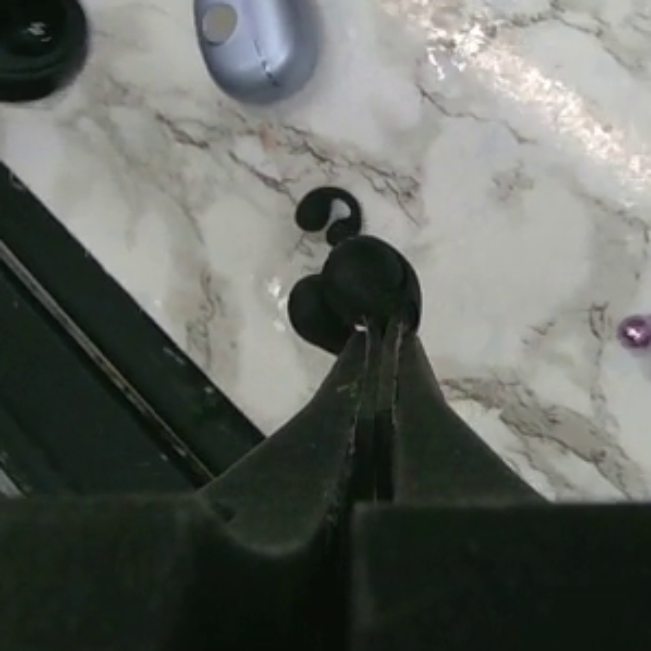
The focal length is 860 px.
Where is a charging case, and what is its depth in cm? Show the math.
Pixel: (253, 20)
Edge pixels: (198, 42), (317, 8)
Apparent size = sqrt((317 - 198)**2 + (42 - 8)**2) = 124 px
Real size ~ 5.0 cm
Distance from the camera = focal length * real size / apparent size = 860 * 5.0 / 124 = 34.7 cm
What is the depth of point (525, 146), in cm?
32.7
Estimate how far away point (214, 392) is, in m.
0.356
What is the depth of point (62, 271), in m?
0.383
